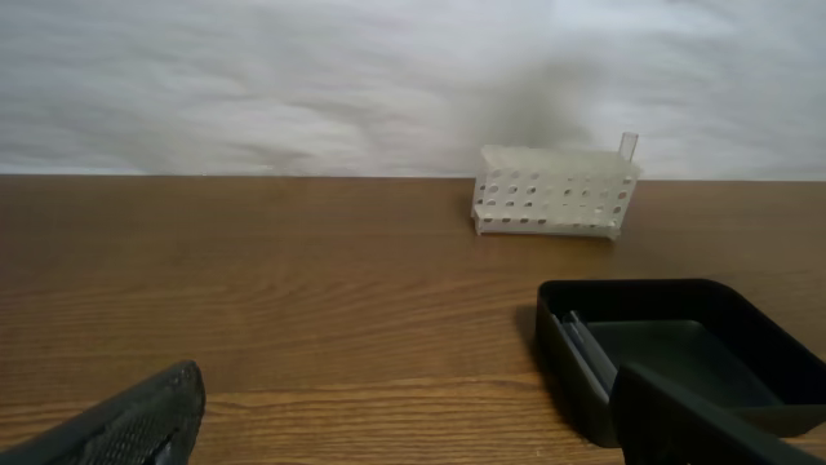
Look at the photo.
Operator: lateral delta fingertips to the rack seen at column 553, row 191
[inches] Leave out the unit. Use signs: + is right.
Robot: 6.3
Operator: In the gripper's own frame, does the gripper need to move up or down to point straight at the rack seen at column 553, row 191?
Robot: down
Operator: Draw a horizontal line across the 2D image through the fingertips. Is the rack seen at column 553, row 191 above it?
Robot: Yes.
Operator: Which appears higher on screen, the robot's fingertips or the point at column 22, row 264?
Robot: The point at column 22, row 264.
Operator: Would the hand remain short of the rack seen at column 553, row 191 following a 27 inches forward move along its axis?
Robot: No.
